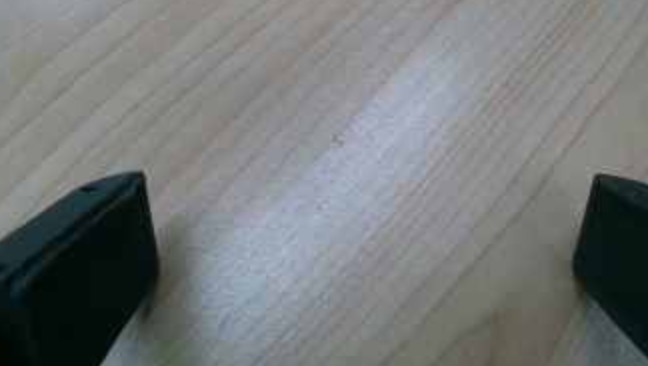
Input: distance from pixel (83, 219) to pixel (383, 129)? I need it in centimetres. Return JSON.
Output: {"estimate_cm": 7.1}
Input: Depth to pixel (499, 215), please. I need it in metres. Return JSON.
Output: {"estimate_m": 0.102}
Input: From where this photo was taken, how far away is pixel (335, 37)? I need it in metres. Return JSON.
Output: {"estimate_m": 0.124}
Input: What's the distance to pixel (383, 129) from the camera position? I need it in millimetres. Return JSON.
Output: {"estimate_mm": 112}
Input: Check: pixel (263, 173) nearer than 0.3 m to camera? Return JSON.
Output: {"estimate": true}
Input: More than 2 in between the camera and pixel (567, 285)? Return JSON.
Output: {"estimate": true}
